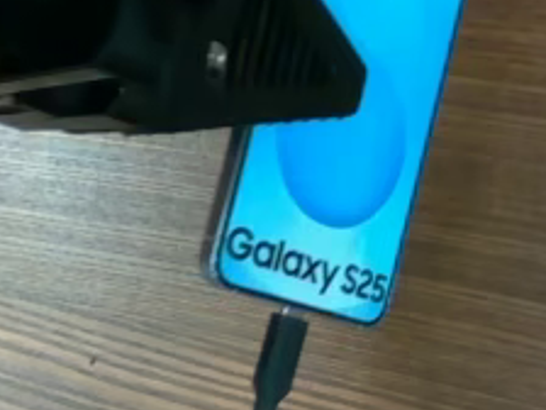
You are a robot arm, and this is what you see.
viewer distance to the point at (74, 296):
33 centimetres.
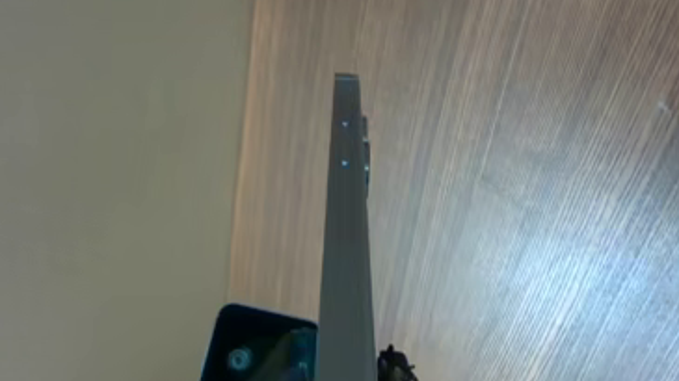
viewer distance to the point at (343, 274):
10 centimetres.
